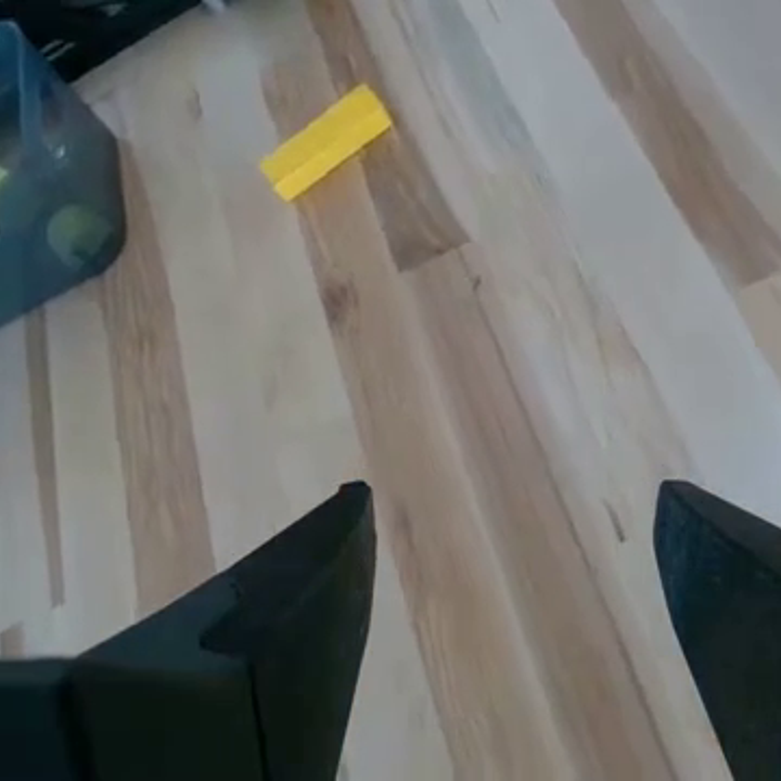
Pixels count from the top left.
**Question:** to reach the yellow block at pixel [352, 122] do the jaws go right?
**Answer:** No.

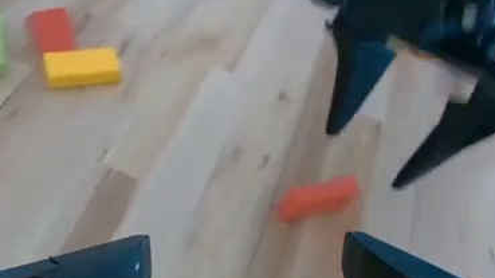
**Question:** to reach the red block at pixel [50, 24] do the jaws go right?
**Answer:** No.

